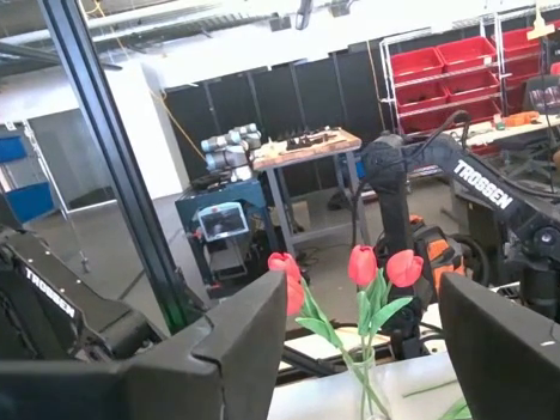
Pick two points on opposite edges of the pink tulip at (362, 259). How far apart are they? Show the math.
True span ≈ 4.8 cm
Endpoints: (362, 245), (362, 285)
Span in the image = 285 − 245 = 40 px
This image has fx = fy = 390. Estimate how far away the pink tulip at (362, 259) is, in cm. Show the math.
Depth = focal length × true span ÷ span in the image = 390 × 4.8 ÷ 40 = 46.8 cm
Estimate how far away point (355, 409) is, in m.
0.615
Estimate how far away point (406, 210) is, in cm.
60.5
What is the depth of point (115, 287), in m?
3.369
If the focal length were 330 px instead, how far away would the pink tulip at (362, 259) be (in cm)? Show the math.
Depth = focal length × true span ÷ span in the image = 330 × 4.8 ÷ 40 = 39.6 cm
